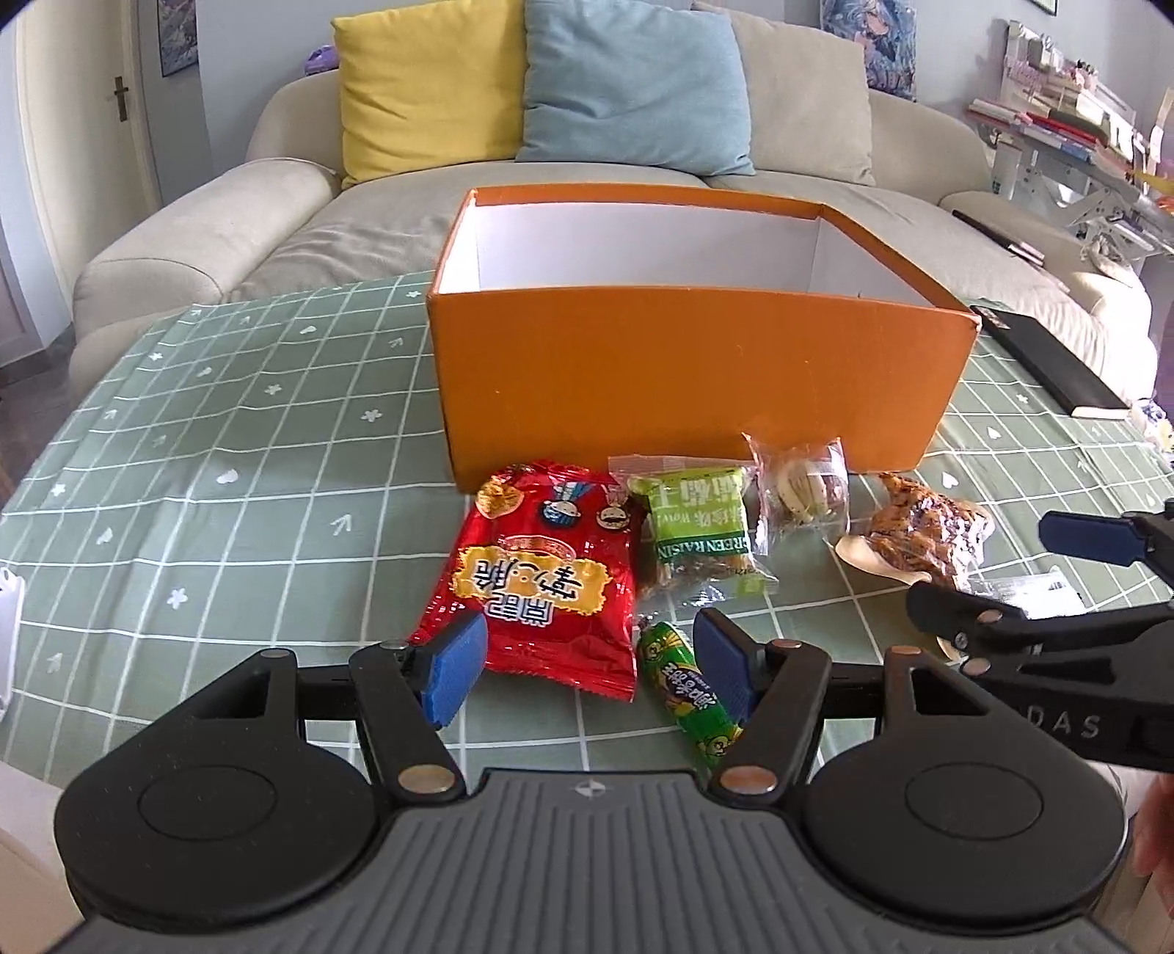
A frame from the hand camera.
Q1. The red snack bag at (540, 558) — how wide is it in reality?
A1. 3.2 inches

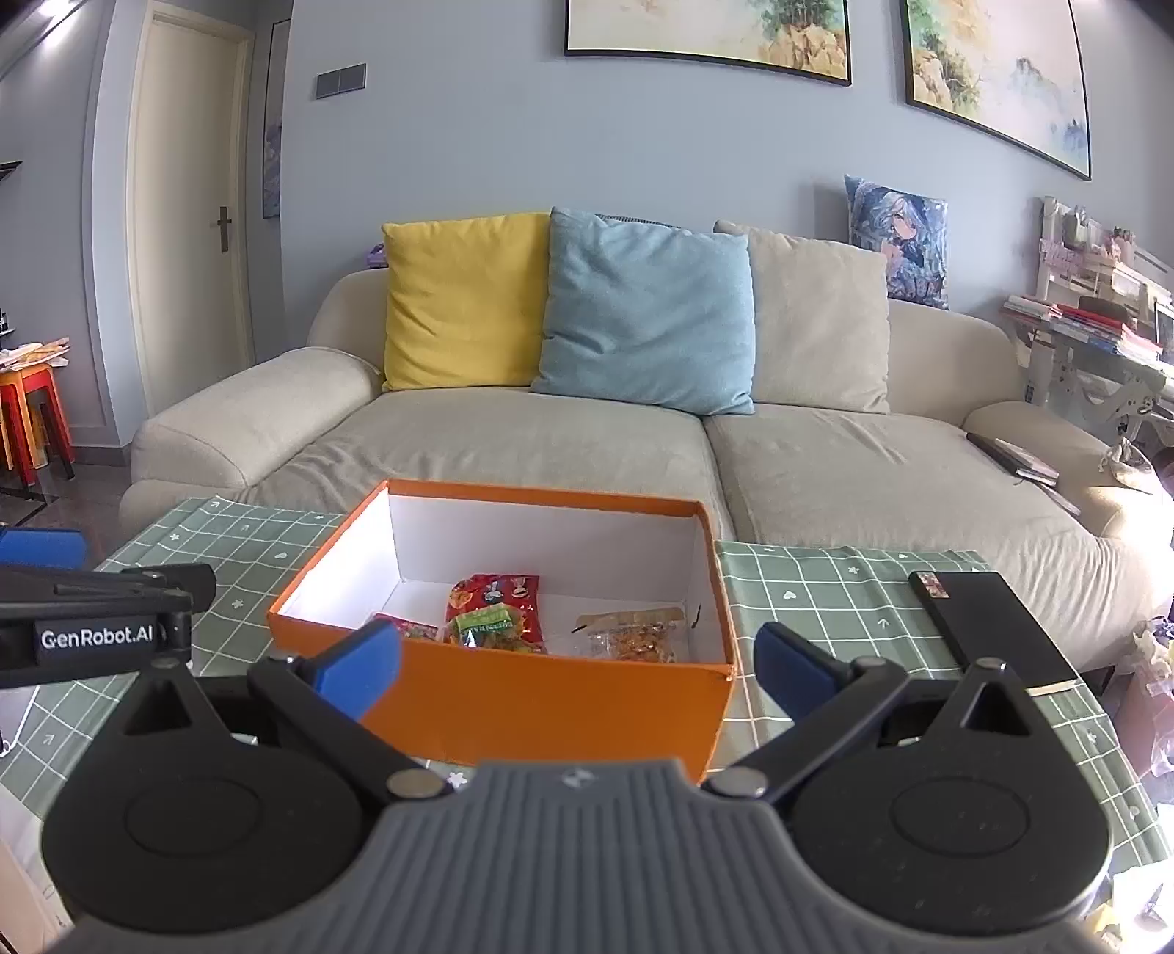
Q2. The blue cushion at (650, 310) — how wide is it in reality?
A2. 16.8 inches

